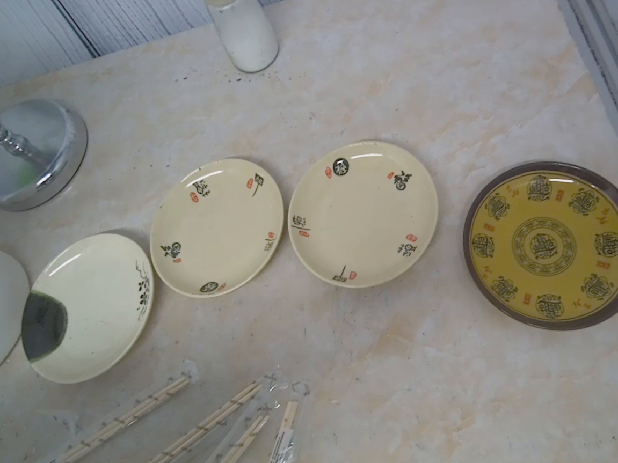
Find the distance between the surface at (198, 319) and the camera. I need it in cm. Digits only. 38.3
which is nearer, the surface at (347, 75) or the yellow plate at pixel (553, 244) yellow plate at pixel (553, 244)
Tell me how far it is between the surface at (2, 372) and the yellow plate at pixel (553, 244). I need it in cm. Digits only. 57.2
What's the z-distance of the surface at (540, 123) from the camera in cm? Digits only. 34.8
